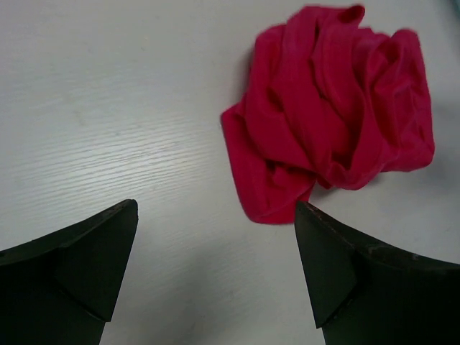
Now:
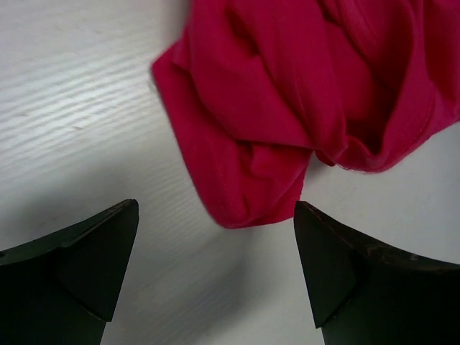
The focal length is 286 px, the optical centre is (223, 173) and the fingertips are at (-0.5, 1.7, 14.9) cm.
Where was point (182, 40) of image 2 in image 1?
[242, 101]
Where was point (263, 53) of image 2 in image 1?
[285, 111]
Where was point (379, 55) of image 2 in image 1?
[350, 117]
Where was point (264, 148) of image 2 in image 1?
[283, 168]
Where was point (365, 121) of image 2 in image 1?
[343, 153]
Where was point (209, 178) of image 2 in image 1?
[246, 186]
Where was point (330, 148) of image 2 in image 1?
[322, 168]
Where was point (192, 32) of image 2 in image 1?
[248, 97]
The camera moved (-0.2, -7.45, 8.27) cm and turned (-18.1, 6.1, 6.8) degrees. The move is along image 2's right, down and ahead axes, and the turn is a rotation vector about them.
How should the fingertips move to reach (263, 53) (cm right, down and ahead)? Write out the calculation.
Same point in image 1: (285, 111)
Lens distortion: small
Corrected for the turn = (285, 111) rotated by (18.1, -6.1, -6.8) degrees = (245, 2)
Parallax in y = 2 − 53 = -51 px
Pixels from centre = 2 − 173 = -171 px
Depth = (focal length × move down − pixels from centre × move ahead) / parallax = (286 × (-7.45) − (-171) × 8.27) / (-51) = (-2130.7 − (-1414.17)) / (-51) = -716.53 / (-51) = 14.0 cm
Right of the camera = (x − centre x) × depth / focal length = (263 − 223) × 14.0 / 286 = 2.0 cm
Down from the camera = (y − centre y) × depth / focal length = (53 − 173) × 14.0 / 286 = -5.9 cm
Offset = (right, down, depth) − fingertips = (2.0, -5.9, 14.0) − (-0.5, 1.7, 14.9) = (2.5, -7.6, -0.9) cm
If I closed now, would that point be between the fingertips? no
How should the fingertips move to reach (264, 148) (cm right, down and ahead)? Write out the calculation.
Same point in image 1: (283, 168)
Lens distortion: small
Corrected for the turn = (283, 168) rotated by (18.1, -6.1, -6.8) degrees = (248, 69)
Parallax in y = 69 − 148 = -79 px
Pixels from centre = 69 − 173 = -104 px
Depth = (focal length × move down − pixels from centre × move ahead) / parallax = (286 × (-7.45) − (-104) × 8.27) / (-79) = (-2130.7 − (-860.08)) / (-79) = -1270.62 / (-79) = 16.1 cm
Right of the camera = (x − centre x) × depth / focal length = (264 − 223) × 16.1 / 286 = 2.3 cm
Down from the camera = (y − centre y) × depth / focal length = (148 − 173) × 16.1 / 286 = -1.4 cm
Offset = (right, down, depth) − fingertips = (2.3, -1.4, 16.1) − (-0.5, 1.7, 14.9) = (2.8, -3.1, 1.2) cm
If I closed now, would that point be between the fingertips? no
